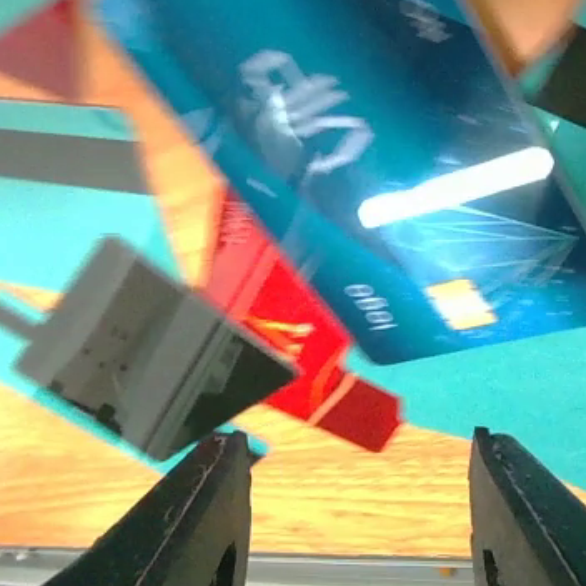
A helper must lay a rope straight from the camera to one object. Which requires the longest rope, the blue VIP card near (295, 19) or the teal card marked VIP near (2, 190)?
the teal card marked VIP

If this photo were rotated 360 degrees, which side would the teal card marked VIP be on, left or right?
left

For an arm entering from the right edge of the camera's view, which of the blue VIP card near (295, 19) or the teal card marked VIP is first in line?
the blue VIP card

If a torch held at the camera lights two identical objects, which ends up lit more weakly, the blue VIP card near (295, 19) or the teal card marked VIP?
the teal card marked VIP

